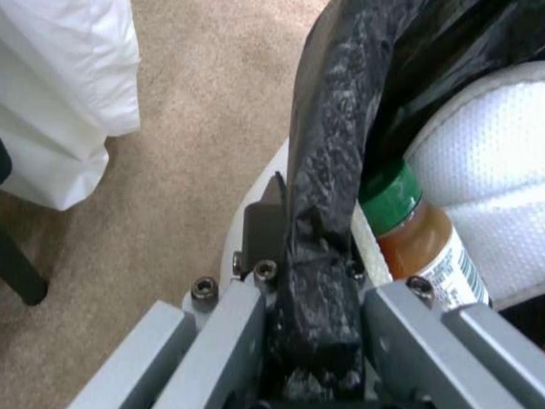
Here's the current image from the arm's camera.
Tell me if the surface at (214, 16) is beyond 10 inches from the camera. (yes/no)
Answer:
yes
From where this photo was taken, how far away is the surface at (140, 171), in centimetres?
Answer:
44.0
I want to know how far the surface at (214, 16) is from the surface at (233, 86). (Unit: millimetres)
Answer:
133
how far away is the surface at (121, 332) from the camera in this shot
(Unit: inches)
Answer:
14.3
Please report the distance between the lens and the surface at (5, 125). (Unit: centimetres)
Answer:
25.7
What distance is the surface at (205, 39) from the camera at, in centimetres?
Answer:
56.8
